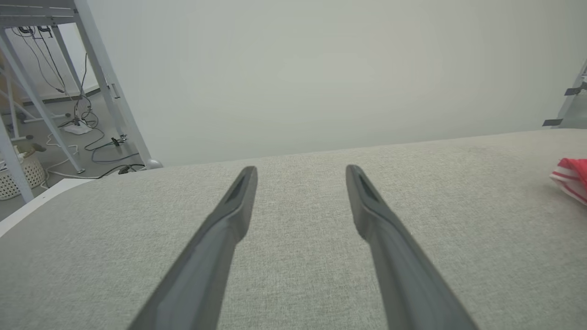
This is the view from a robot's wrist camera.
3D distance between the point at (195, 179) and the point at (181, 150): 33.2 cm.
camera-to-point at (76, 200) distance: 31.0 cm.
the point at (195, 179) range from camera: 32.5 cm.
measured depth of the point at (492, 49): 49.9 cm.
